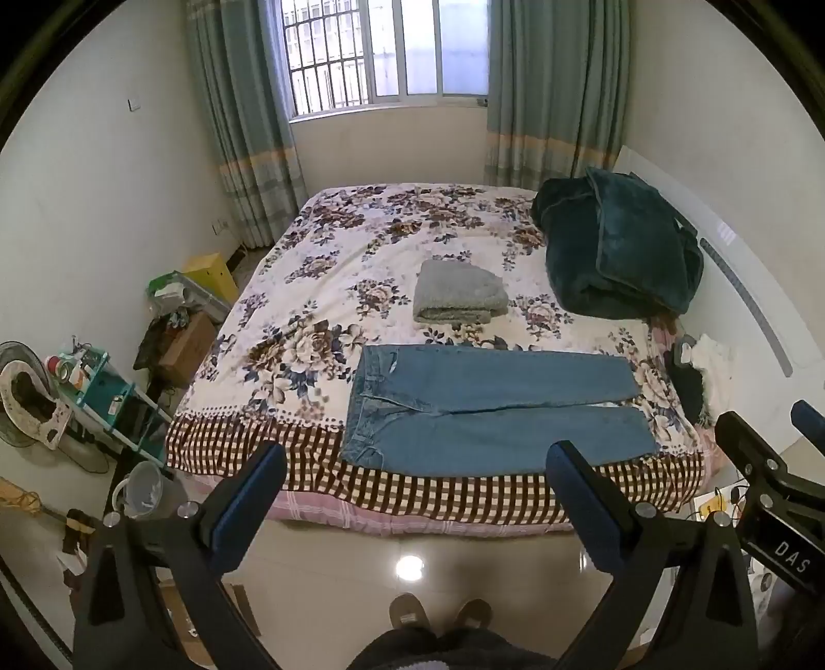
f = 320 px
(1) Would you mind estimating how wide the folded grey towel is? In centimetres, please.
Solution: Roughly 29.4 centimeters.
(2) Give me the depth of the folded grey towel. In centimetres, please.
Solution: Roughly 95.2 centimeters.
